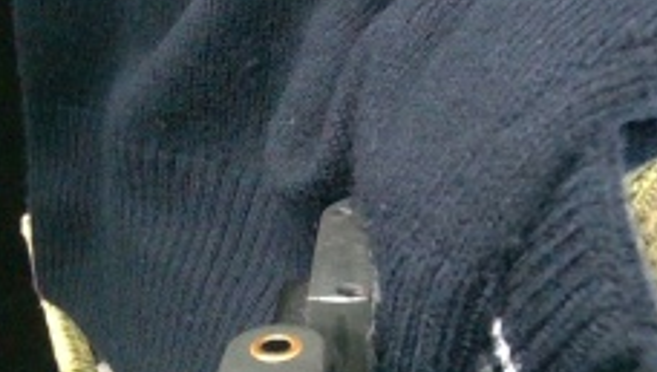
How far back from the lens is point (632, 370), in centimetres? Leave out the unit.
6.4
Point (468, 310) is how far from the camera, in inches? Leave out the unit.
2.9
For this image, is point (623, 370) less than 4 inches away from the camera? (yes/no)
Yes.
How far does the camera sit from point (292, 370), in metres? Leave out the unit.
0.070
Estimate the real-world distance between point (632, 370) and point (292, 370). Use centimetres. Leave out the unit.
3.7
